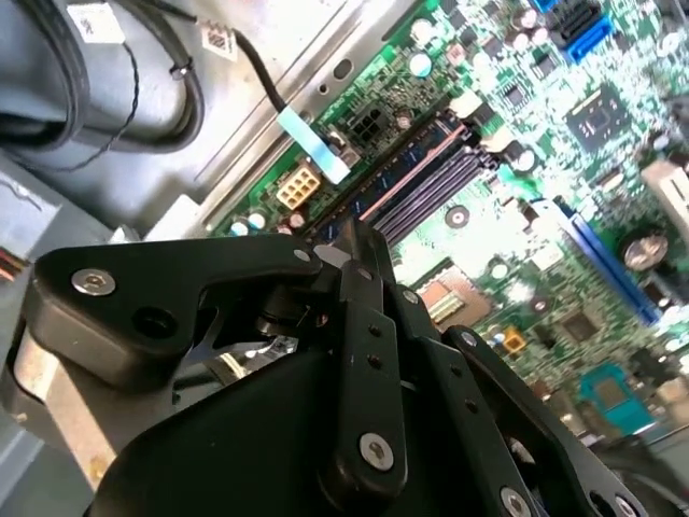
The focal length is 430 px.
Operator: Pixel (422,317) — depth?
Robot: 0.118 meters.
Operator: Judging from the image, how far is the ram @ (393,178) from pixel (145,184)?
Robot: 0.126 meters.
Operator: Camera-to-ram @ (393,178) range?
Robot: 0.171 meters.
